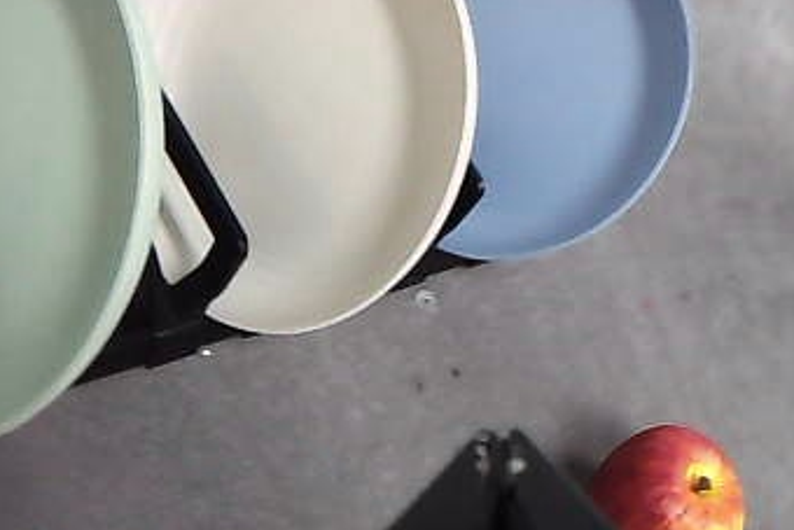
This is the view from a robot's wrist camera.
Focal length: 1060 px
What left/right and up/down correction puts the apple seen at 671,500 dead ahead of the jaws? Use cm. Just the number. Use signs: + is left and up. -8.0, -20.8
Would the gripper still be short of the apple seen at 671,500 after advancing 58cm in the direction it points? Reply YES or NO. NO
